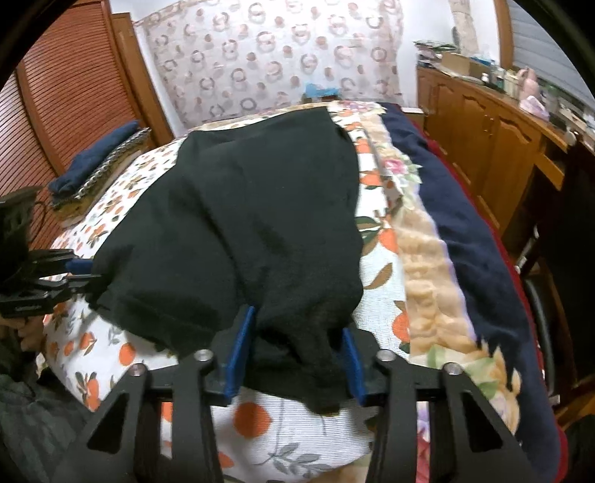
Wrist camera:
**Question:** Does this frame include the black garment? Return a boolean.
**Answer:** True

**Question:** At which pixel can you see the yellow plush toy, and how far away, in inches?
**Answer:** Yellow plush toy not visible.

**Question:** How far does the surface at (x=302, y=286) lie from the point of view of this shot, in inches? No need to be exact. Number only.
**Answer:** 4

